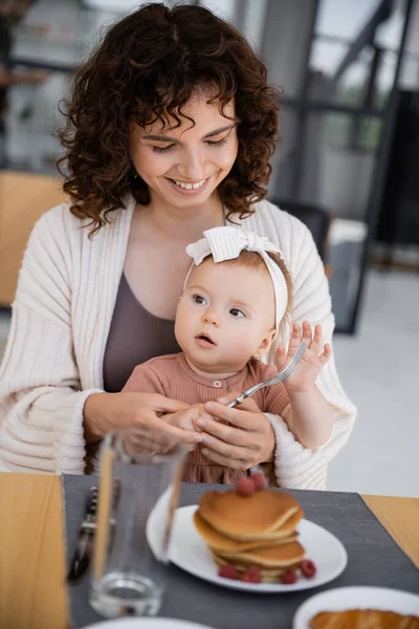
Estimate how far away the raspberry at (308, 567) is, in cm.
90.7
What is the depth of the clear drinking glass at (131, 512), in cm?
81.2
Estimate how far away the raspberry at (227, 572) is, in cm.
88.9
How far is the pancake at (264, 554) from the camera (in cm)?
88.6
